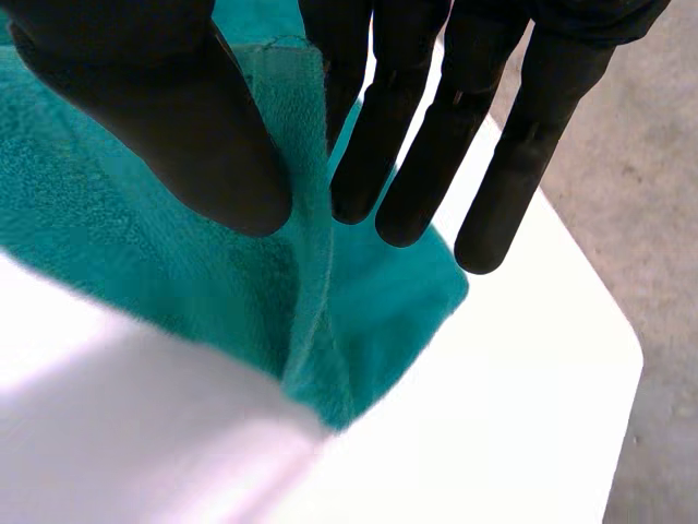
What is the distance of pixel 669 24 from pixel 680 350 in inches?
16.31

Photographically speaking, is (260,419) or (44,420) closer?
(44,420)

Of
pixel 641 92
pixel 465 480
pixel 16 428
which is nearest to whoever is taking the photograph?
pixel 16 428

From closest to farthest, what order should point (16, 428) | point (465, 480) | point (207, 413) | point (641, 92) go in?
point (16, 428) < point (207, 413) < point (465, 480) < point (641, 92)

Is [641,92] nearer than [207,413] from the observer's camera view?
No

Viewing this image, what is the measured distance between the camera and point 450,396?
33.1cm

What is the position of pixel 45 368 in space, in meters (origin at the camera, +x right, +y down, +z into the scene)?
(-0.140, 0.051, 0.198)

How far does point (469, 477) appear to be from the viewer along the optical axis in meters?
0.311

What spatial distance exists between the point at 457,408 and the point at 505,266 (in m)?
0.188

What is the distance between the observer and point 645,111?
0.523m

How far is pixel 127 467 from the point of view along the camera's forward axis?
0.202 metres

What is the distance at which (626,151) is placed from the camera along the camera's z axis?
548 millimetres

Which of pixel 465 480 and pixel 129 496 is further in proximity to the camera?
pixel 465 480

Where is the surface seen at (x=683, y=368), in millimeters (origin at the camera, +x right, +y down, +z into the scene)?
(467, 152, 587)

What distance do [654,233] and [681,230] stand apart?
0.089 feet

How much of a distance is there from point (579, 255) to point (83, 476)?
602 mm

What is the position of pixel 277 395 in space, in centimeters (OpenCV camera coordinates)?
(-3.9, 8.0, 25.0)

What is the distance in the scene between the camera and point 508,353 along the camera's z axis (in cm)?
40.0

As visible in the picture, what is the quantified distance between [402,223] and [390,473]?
0.208 m

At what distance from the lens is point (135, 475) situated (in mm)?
203

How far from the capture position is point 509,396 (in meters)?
0.374

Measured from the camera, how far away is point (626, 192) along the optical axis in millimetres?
563

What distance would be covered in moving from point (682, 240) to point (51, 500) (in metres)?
0.674
